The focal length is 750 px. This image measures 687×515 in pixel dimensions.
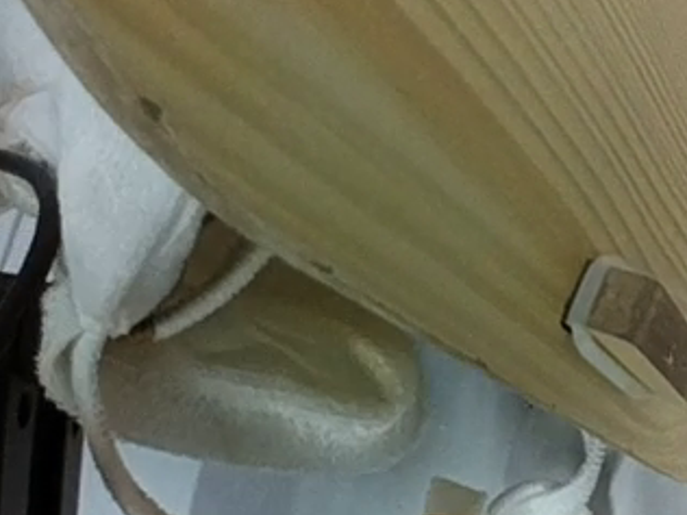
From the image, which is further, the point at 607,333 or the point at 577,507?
the point at 577,507

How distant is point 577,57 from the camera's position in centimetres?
8.4

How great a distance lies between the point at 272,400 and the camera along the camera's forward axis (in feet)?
0.44

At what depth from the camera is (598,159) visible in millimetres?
91

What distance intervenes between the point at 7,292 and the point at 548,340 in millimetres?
111

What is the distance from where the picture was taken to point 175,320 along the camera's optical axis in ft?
0.35

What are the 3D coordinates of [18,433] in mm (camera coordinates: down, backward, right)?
(36, -148, -70)

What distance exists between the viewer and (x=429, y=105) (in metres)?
0.07

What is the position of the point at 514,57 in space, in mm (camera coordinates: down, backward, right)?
(-21, -76, 18)

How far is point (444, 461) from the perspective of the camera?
206mm

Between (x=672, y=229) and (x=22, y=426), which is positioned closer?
(x=672, y=229)

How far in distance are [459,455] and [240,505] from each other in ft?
0.29

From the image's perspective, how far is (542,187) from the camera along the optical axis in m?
0.08

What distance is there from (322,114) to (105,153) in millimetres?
47

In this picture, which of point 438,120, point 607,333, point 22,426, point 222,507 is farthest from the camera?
point 222,507

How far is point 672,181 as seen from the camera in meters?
0.11

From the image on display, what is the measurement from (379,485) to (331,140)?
0.561 ft

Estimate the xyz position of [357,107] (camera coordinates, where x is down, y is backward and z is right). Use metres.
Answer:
(-0.013, -0.065, 0.001)

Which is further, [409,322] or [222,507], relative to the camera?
[222,507]

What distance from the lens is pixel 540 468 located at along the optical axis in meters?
0.19

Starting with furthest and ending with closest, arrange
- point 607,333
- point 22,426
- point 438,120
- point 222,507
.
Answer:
point 222,507 → point 22,426 → point 607,333 → point 438,120

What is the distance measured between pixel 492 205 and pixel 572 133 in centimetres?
1.6

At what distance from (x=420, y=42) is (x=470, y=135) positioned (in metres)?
0.01
